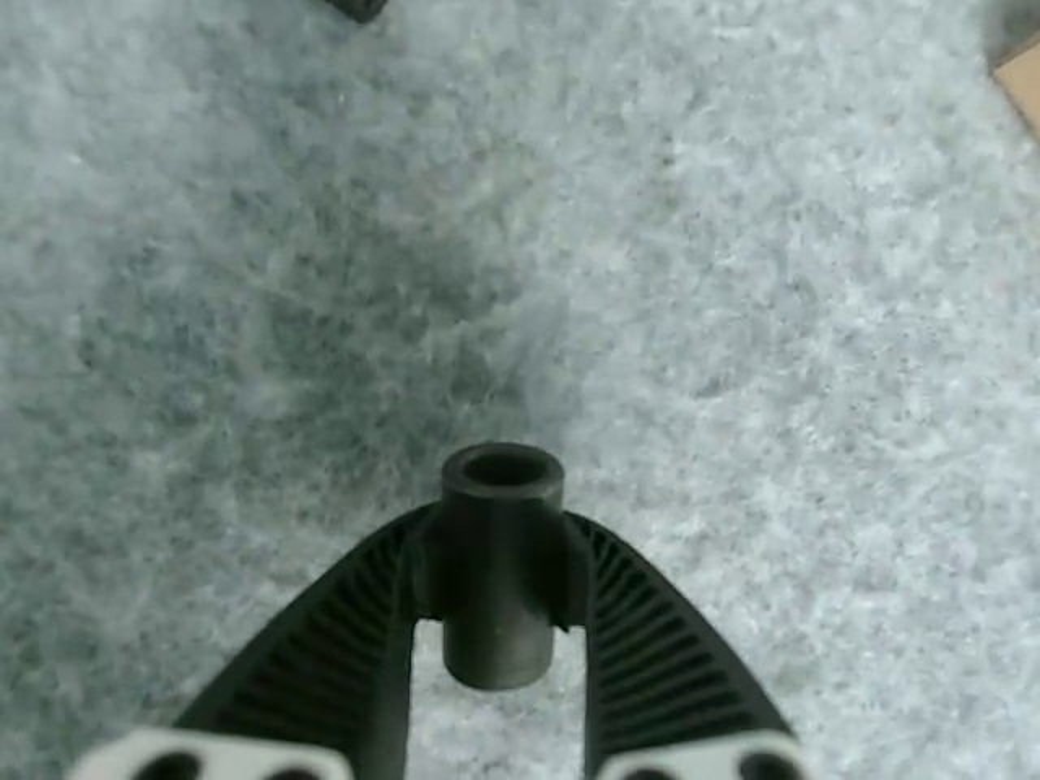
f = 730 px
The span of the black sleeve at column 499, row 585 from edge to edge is 25 millimetres.
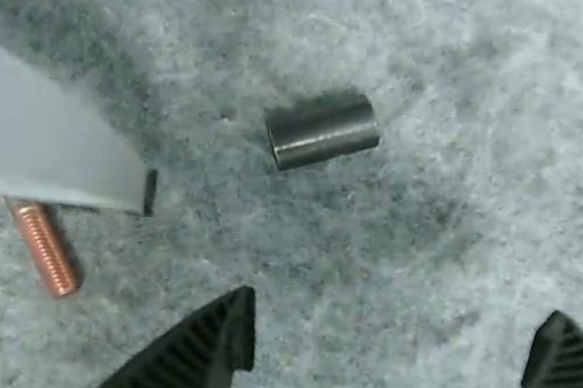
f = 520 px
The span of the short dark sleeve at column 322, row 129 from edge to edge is 34 millimetres.
